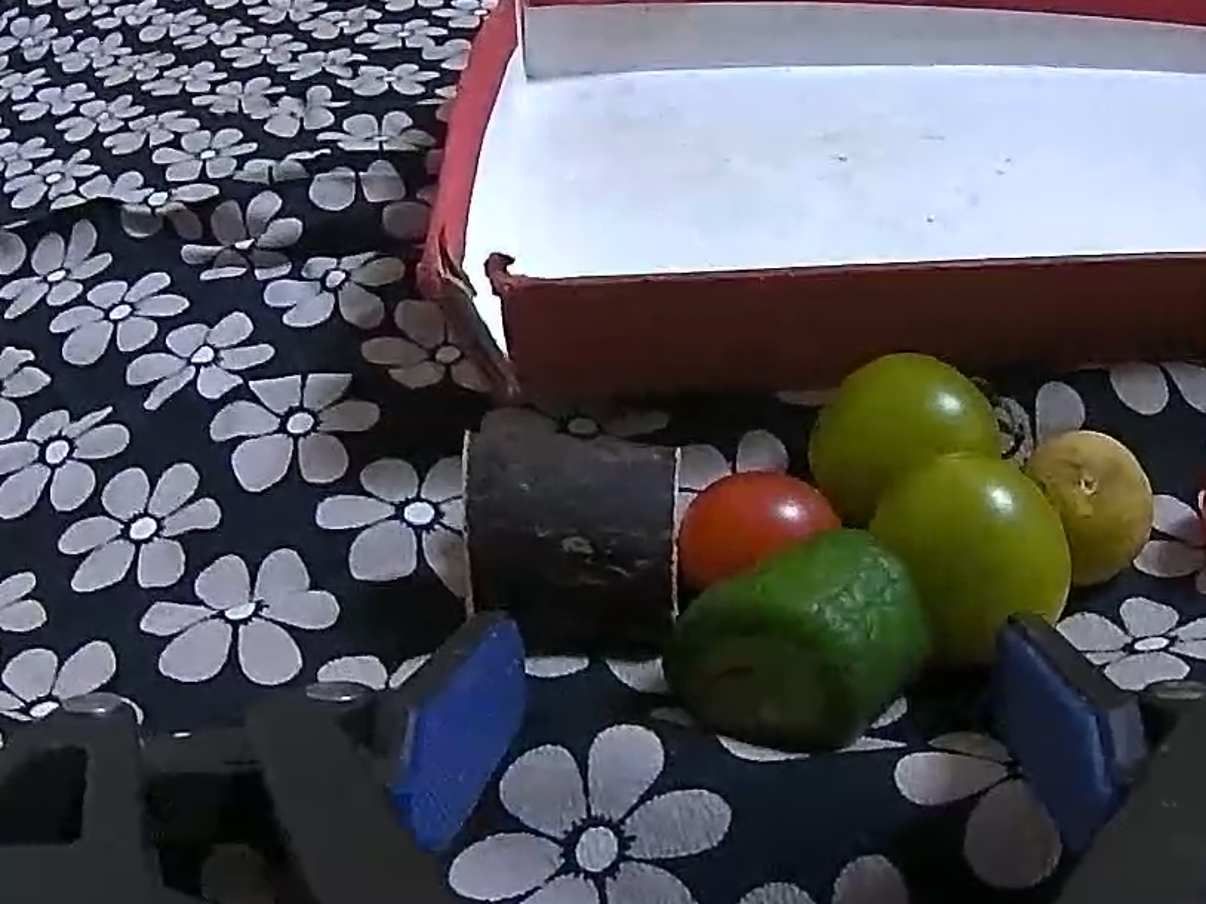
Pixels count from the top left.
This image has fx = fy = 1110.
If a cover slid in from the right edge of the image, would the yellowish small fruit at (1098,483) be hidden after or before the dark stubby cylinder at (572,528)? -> Before
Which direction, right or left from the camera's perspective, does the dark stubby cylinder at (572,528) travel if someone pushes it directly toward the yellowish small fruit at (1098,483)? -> Right
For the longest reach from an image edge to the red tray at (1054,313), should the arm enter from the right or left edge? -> Left
